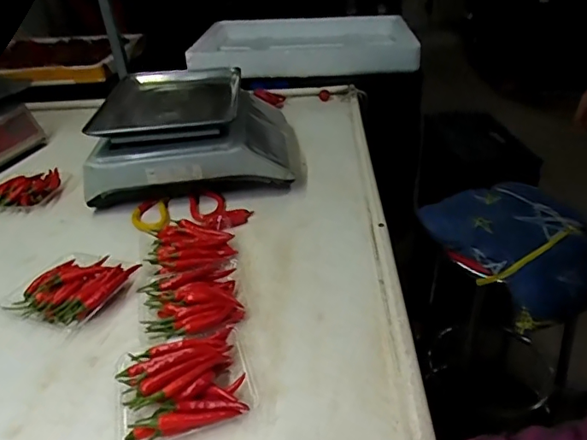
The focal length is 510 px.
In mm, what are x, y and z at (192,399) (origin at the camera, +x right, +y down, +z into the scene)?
(-94, 168, 485)

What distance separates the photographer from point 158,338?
57.2 centimetres

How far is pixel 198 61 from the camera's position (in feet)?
4.549

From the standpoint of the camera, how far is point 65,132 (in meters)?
1.195

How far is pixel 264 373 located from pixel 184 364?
8.3cm

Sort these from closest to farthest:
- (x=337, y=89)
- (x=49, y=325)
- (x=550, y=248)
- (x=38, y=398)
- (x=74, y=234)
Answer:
1. (x=38, y=398)
2. (x=49, y=325)
3. (x=74, y=234)
4. (x=550, y=248)
5. (x=337, y=89)

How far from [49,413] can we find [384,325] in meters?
0.359

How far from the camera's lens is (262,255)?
72.6cm

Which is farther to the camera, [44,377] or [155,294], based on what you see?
[155,294]

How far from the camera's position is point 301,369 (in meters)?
0.528

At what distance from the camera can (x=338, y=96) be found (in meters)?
1.336

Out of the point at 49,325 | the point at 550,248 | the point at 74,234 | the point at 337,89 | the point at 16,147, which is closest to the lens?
the point at 49,325

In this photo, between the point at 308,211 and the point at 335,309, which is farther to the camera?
the point at 308,211

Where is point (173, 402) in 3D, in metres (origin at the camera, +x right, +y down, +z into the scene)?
(-0.112, 0.171, 0.484)

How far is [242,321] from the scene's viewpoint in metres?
0.601

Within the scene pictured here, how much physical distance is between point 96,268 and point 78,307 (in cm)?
7.4

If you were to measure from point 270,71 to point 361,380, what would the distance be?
1130mm

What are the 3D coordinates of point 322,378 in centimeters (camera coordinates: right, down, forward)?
(3.0, 16.2, 51.5)

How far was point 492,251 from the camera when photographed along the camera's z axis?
3.216 feet

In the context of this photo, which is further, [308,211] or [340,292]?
[308,211]

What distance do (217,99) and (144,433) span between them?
29.20 inches

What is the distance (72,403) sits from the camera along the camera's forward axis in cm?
52.8

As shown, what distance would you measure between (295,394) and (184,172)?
0.454 metres
